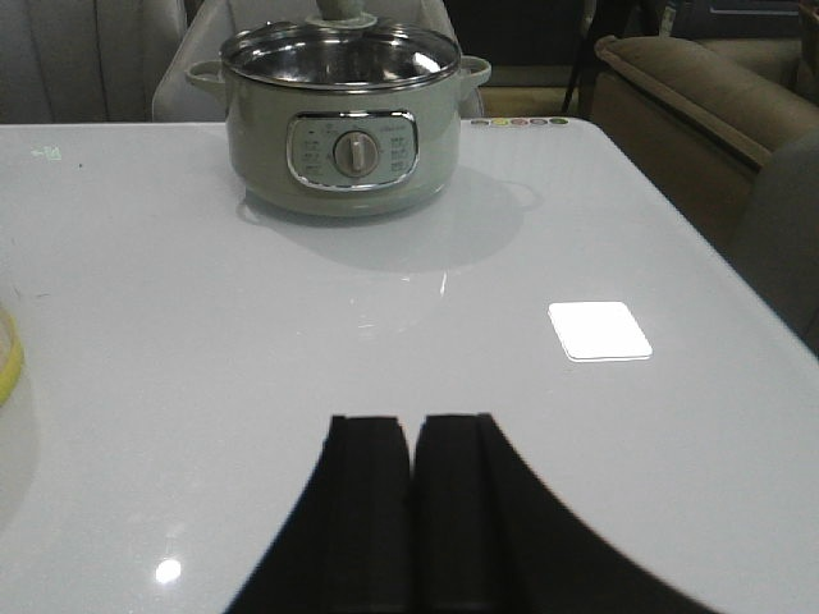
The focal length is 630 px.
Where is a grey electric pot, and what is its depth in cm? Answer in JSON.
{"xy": [346, 120], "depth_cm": 55.2}
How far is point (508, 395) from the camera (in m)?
0.438
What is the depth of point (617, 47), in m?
1.555
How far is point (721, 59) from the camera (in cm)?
133.0
